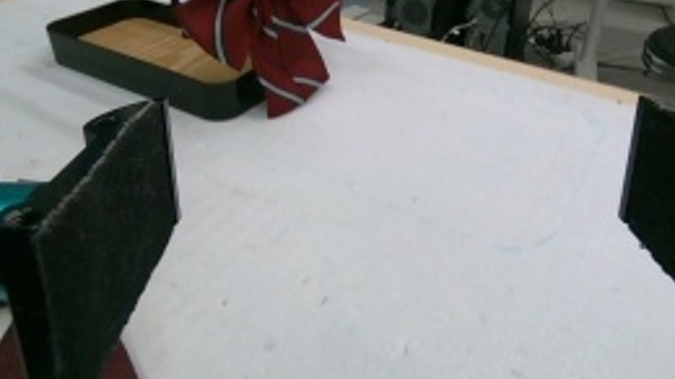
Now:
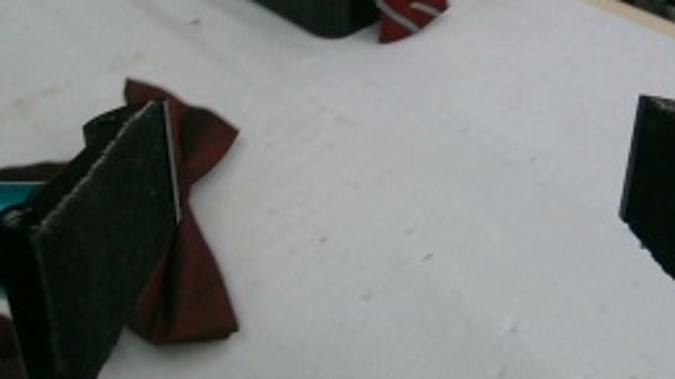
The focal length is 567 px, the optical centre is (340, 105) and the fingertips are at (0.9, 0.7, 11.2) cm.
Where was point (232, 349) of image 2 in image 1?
out of view
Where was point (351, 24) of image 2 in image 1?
[240, 105]
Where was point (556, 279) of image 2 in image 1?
[441, 299]
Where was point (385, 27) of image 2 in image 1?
[272, 103]
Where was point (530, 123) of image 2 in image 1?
[410, 168]
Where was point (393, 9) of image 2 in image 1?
[276, 85]
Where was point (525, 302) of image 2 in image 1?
[415, 324]
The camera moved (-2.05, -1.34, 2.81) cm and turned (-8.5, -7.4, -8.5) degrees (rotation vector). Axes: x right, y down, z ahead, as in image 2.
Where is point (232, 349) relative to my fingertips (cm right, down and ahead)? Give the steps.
In image 1: out of view, so can't triangulate
Depth ≈ 19.9 cm
Right of the camera = (x - centre x) * depth / focal length = (232 - 340) * 19.9 / 567 = -3.8 cm
Down from the camera = (y - centre y) * depth / focal length = (349 - 105) * 19.9 / 567 = 8.6 cm
Offset = (right, down, depth) - fingertips = (-3.8, 8.6, 19.9) - (0.9, 0.7, 11.2) = (-4.7, 7.9, 8.7) cm
Between the fingers? no
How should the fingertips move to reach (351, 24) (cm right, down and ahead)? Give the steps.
In image 1: (240, 105)
Lens distortion: small
Without the rotation = (240, 105) rotated by (8.5, 7.4, 8.5) degrees = (321, 12)
Disparity in x = 321 - 351 = -30 px
Pixels from centre = 321 - 340 = -19 px
Depth = (focal length * move right - pixels from centre * move ahead) / disparity = (567 * (-2.05) - (-19) * 2.81) / (-30) = (-1162.35 - (-53.39)) / (-30) = -1108.96 / (-30) = 37.0 cm
Right of the camera = (x - centre x) * depth / focal length = (351 - 340) * 37.0 / 567 = 0.7 cm
Down from the camera = (y - centre y) * depth / focal length = (24 - 105) * 37.0 / 567 = -5.3 cm
Offset = (right, down, depth) - fingertips = (0.7, -5.3, 37.0) - (0.9, 0.7, 11.2) = (-0.2, -6.0, 25.8) cm
Between the fingers? no
